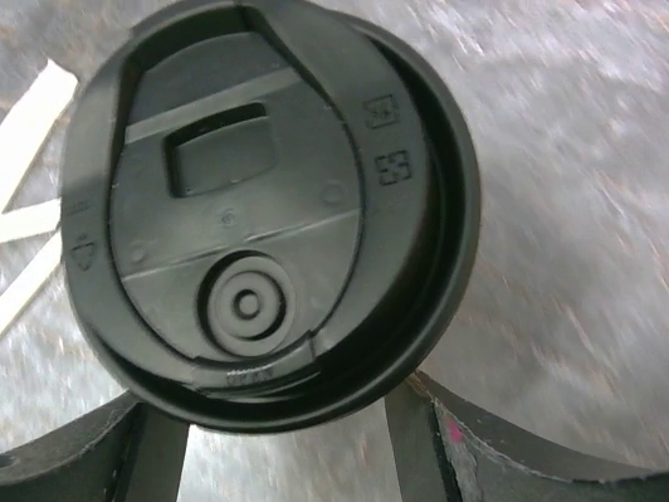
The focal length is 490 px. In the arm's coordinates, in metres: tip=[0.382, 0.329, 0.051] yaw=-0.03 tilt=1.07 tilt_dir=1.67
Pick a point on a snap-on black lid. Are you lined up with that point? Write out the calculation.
Snap-on black lid: pixel (272, 214)
Going straight down, the gripper lands at: (288, 371)
Error right in the image ≈ 0.015 m (measured parallel to the ground, though from here the point appears left of the landing spot)
Error up in the image ≈ 0.022 m
Image right, in the arm's axes = (cos(yaw), sin(yaw)) = (cos(-0.03), sin(-0.03)) = (1.000, -0.030)
Image up, in the arm's axes = (-sin(yaw), cos(yaw)) = (0.030, 1.000)
Move = error right × image right + error up × image up = 0.015 × (1.000, -0.030) + 0.022 × (0.030, 1.000) = (0.016, 0.022) m
Target = tip + move = (0.382, 0.329) + (0.016, 0.022) = (0.398, 0.351) m
Length of the move = √(0.016² + 0.022²) = 0.027 m
Lined up (within 0.02 m)? 0.027 ≥ 0.02, so no
